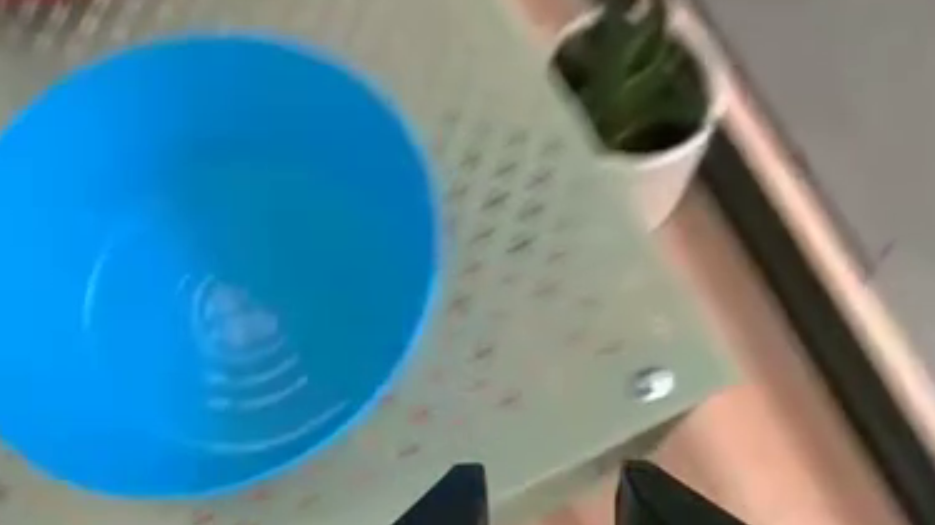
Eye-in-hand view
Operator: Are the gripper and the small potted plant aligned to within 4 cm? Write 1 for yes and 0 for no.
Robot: 0
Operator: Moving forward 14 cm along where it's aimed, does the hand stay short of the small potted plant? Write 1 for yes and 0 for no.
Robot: 1
